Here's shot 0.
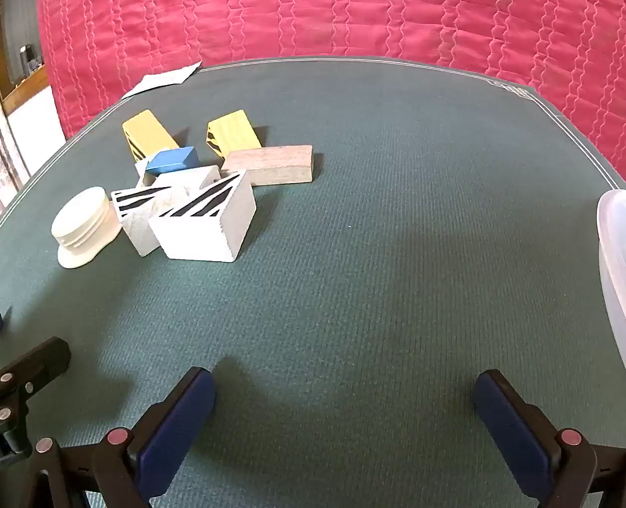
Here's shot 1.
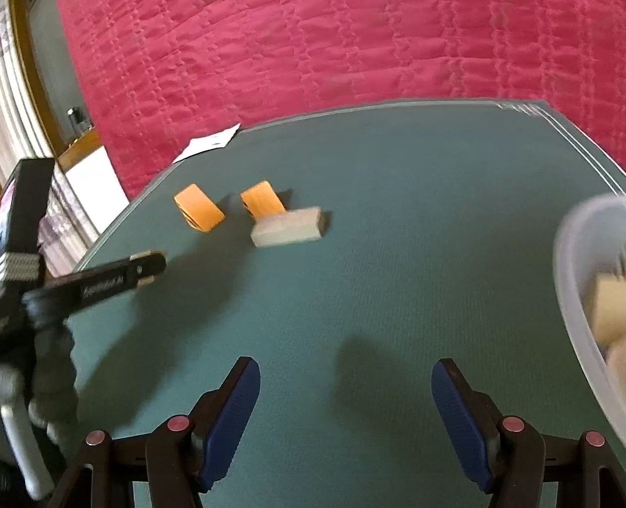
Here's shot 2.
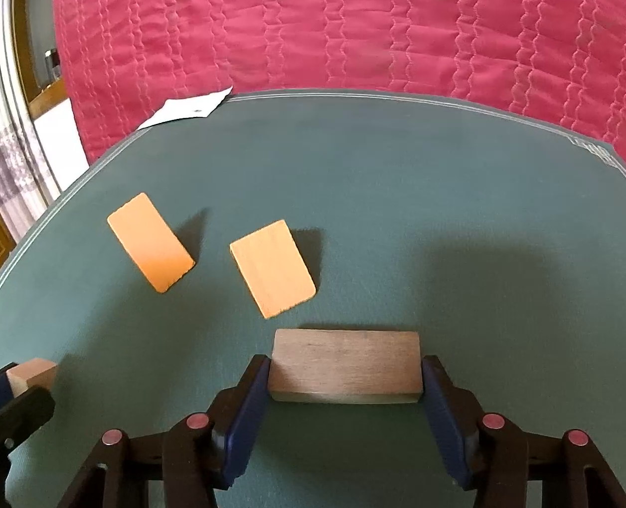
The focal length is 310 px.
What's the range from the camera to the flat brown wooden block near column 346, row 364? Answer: ~11.1 cm
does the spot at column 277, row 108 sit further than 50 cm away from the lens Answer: No
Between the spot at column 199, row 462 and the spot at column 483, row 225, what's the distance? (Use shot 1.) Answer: ~23.7 cm
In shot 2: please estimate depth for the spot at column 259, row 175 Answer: ~24.9 cm
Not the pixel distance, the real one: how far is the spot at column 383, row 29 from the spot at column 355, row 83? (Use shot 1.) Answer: ~13.5 cm
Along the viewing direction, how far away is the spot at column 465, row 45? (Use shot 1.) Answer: ~44.0 cm
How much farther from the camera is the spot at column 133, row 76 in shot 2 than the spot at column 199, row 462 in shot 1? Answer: 43.8 cm
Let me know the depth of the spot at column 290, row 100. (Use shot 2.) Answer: ~39.5 cm
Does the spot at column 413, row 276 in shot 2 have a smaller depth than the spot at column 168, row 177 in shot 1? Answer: Yes
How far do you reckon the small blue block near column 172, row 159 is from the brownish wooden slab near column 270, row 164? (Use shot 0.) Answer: ~6.7 cm
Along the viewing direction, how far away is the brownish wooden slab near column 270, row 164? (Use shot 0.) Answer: ~19.1 cm
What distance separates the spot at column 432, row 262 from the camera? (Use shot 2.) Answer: ~16.3 cm
